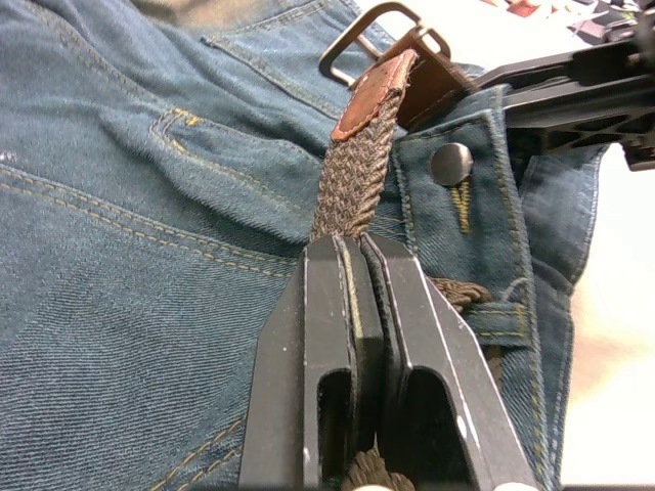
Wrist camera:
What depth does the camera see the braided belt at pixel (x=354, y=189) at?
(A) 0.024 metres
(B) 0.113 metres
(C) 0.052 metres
B
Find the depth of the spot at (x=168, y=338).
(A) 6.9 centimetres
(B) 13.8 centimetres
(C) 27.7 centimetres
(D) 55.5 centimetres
B
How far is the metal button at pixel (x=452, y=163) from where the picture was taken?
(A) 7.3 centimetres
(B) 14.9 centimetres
B
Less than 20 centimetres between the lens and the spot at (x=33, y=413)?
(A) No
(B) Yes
B
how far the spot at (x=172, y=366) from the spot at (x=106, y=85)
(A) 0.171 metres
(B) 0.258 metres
A
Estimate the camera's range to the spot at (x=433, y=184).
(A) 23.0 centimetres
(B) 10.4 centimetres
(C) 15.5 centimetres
C
